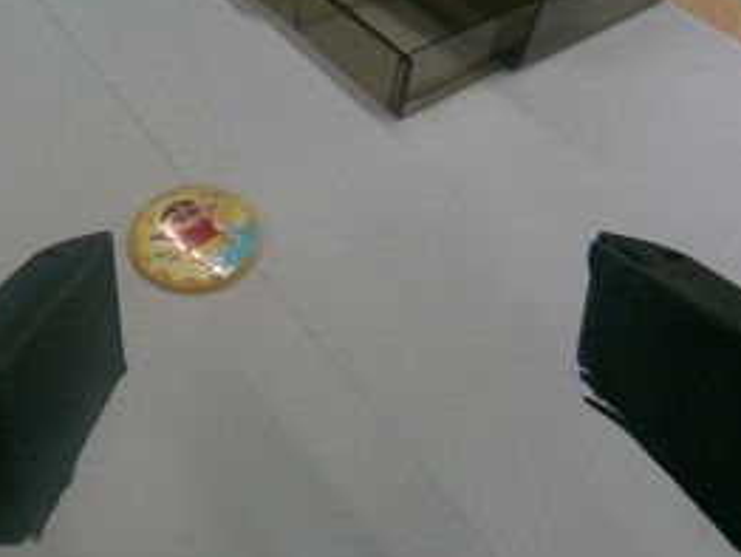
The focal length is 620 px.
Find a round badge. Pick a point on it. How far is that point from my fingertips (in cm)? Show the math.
Where the fingertips would meet: at (344, 269), depth ≈ 11.2 cm
Round badge: at (193, 230), depth ≈ 21.3 cm
Forward = object depth - fingertip depth = 21.3 - 11.2 = 10.1 cm
Right of the fingertips ≈ -4.4 cm
Down from the fingertips ≈ -0.8 cm
Straight-line distance = √(forward² + right² + down²) = √(10.1² + (-4.4)² + (-0.8)²) = 11.0 cm
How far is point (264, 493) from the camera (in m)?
0.17
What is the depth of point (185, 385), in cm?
18.5
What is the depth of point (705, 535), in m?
0.17
